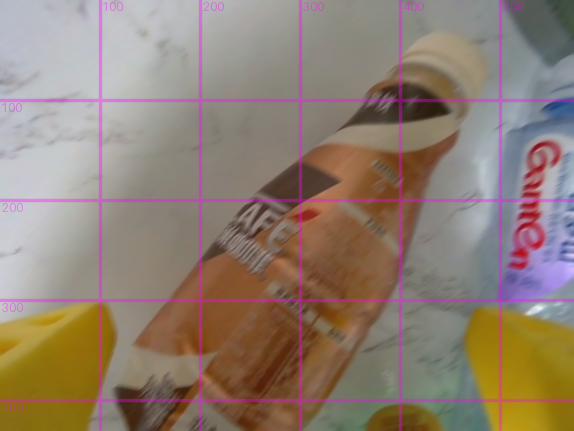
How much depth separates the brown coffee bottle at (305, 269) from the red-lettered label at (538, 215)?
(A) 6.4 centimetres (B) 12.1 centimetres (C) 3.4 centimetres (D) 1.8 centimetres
(C) 3.4 centimetres
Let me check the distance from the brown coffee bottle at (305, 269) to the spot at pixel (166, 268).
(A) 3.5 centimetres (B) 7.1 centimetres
(B) 7.1 centimetres
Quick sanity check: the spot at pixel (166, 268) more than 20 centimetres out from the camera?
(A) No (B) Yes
(A) No
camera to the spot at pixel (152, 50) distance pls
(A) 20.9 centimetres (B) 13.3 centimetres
(B) 13.3 centimetres
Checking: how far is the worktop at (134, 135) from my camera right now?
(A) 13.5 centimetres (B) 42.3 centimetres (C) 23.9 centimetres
(A) 13.5 centimetres
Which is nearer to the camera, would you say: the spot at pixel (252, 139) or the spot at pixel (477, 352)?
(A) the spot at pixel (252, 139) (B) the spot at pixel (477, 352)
(B) the spot at pixel (477, 352)
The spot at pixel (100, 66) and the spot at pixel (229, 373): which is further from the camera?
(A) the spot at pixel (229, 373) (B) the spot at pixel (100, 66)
(B) the spot at pixel (100, 66)
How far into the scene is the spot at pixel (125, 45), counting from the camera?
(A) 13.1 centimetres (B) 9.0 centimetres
(A) 13.1 centimetres
